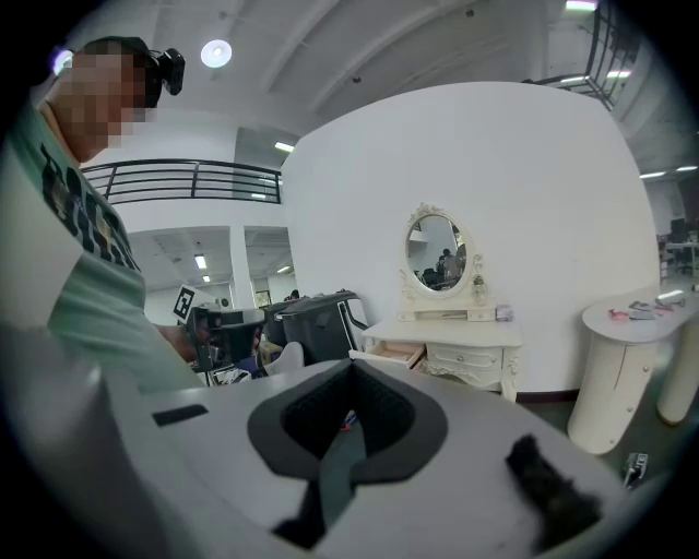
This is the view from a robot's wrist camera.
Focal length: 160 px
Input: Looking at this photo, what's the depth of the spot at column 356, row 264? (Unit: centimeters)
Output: about 173.5cm
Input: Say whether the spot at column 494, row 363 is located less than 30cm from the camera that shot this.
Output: no
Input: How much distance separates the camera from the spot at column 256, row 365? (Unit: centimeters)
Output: about 119.6cm
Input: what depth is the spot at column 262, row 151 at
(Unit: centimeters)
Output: about 291.6cm
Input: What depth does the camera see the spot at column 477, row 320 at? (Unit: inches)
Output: about 34.5in
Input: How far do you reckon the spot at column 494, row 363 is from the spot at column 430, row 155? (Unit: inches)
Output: about 55.5in
